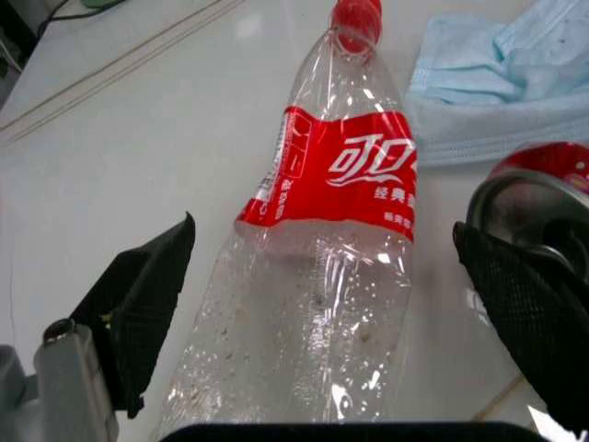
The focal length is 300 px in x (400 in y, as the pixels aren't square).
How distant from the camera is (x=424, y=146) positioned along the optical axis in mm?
152

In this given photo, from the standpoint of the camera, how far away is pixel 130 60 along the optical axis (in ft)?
0.980

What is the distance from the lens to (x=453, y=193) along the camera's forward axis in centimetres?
14.2

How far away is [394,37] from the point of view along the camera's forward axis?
20.0 centimetres

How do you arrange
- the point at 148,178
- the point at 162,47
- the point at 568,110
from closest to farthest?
the point at 568,110, the point at 148,178, the point at 162,47

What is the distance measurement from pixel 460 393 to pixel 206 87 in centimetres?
22.5

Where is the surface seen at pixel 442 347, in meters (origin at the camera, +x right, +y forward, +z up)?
(0.059, 0.116, -0.037)

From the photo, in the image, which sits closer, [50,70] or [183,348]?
[183,348]

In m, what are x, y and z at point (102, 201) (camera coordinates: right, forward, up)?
(-0.139, 0.216, 0.012)

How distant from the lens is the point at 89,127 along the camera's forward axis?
0.871ft

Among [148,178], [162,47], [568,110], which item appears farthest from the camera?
[162,47]

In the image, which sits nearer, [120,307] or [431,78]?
[120,307]

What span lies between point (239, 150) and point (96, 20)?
32.3 centimetres

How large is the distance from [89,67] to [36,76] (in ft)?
0.307

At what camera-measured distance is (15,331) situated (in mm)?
184

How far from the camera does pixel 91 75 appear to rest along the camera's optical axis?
311mm

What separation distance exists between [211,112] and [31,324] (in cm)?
15.5

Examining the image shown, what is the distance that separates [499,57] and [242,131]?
15.7 cm

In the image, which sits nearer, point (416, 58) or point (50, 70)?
point (416, 58)

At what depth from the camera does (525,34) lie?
0.168 metres

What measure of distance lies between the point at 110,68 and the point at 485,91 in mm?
333

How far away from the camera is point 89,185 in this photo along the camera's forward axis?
228mm

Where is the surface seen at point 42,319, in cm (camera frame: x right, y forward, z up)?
(-15.6, 18.2, -4.5)
